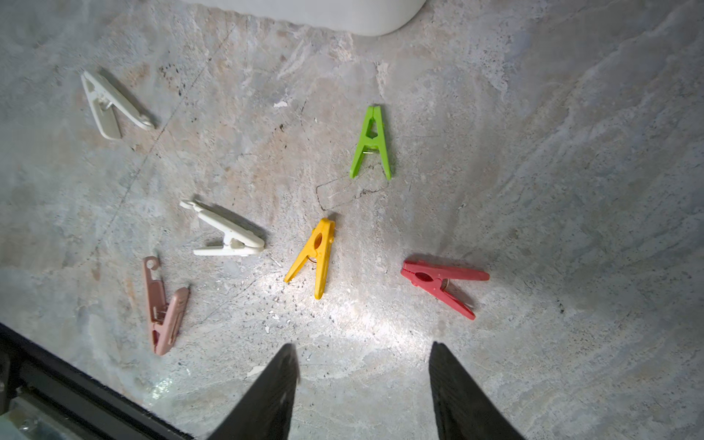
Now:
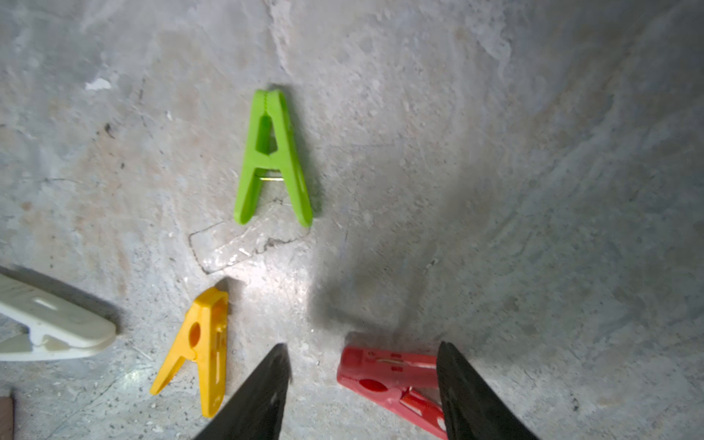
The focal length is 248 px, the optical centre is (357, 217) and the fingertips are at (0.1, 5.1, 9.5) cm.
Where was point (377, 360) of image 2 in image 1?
[426, 265]
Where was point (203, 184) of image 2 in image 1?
[329, 157]
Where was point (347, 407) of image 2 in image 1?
[403, 305]
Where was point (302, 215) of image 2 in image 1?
[388, 171]
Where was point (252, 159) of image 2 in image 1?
[363, 140]
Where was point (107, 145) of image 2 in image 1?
[279, 135]
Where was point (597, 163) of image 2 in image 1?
[562, 146]
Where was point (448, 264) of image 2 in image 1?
[472, 207]
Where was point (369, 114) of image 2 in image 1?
[427, 119]
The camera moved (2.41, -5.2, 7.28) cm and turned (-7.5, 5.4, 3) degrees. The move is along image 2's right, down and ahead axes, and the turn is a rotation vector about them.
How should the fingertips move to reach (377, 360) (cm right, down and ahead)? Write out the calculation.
Match in image 1: (426, 265)
Lens distortion: small
With the camera's turn undone = (426, 265) rotated by (7.5, -5.4, -3) degrees = (402, 228)
Shift in y = 228 - 360 = -132 px
Pixels from centre = 228 - 217 = 11 px
Depth = (focal length × move down - pixels from centre × move ahead) / shift = (248 × (-5.2) - 11 × 7.28) / (-132) = (-1289.6 - 80.08) / (-132) = -1369.68 / (-132) = 10.4 cm
Right of the camera ≈ 0.8 cm
Down from the camera ≈ 5.6 cm
Offset = (right, down, depth) - fingertips = (0.8, 5.6, 10.4) - (0.1, 5.1, 9.5) = (0.7, 0.5, 0.9) cm
Would the fingertips close on that exact spot? maybe
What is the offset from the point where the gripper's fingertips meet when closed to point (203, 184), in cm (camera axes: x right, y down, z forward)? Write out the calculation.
Match in image 1: (329, 157)
Lens distortion: small
With the camera's turn undone = (329, 157) rotated by (7.5, -5.4, -3) degrees = (299, 122)
Shift in x = 299 - 203 = 96 px
Pixels from centre = 299 - 357 = -58 px
Depth = (focal length × move right - pixels from centre × move ahead) / shift = (248 × 2.41 - (-58) × 7.28) / 96 = (597.68 - (-422.24)) / 96 = 1019.92 / 96 = 10.6 cm
Right of the camera = (x - centre x) × depth / focal length = (203 - 357) × 10.6 / 248 = -6.6 cm
Down from the camera = (y - centre y) × depth / focal length = (184 - 217) × 10.6 / 248 = -1.4 cm
Offset = (right, down, depth) - fingertips = (-6.6, -1.4, 10.6) - (0.1, 5.1, 9.5) = (-6.7, -6.5, 1.1) cm
Would the fingertips close on that exact spot? no
